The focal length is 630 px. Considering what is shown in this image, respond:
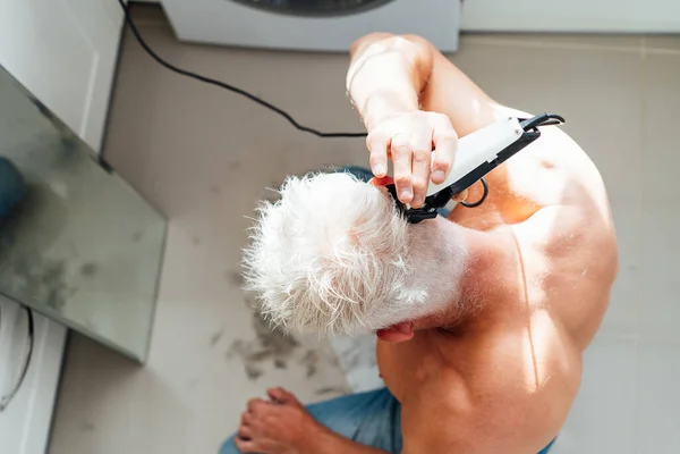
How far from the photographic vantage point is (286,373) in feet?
4.09

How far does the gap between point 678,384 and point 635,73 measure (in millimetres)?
650

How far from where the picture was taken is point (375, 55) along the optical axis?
2.74 feet

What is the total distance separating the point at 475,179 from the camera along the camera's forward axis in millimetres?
562

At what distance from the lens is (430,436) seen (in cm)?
75

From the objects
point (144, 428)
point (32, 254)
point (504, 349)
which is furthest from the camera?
point (144, 428)

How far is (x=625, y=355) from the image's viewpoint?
4.01 feet

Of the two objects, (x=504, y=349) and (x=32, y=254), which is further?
(x=32, y=254)

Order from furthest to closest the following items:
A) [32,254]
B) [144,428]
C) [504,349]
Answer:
[144,428] → [32,254] → [504,349]

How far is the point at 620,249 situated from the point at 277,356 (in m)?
0.73

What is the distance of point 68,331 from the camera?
1297 mm

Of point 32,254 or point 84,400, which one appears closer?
point 32,254

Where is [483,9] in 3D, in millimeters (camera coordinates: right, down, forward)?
(303, -458, 1326)

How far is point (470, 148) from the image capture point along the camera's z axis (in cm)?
55

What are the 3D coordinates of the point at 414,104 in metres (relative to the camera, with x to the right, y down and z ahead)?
(0.08, -0.14, 0.72)

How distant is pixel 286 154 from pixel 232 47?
289 millimetres

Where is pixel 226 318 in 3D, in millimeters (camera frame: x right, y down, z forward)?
(-233, 186, 1283)

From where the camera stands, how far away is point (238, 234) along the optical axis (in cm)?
133

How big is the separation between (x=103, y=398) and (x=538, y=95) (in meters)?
1.10

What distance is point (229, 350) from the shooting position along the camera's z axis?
1.27 m

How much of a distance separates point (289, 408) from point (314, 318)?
1.87ft

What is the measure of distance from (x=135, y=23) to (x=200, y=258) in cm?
58
